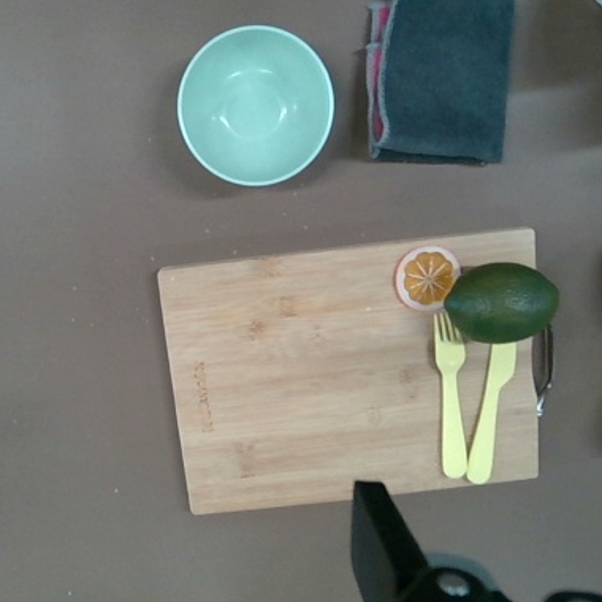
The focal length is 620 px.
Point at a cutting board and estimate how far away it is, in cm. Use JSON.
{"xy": [306, 376], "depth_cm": 55.4}
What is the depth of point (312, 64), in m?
0.47
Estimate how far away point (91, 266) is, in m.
0.55
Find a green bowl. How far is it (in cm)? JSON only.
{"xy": [254, 91], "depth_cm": 50.7}
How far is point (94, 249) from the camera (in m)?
0.55
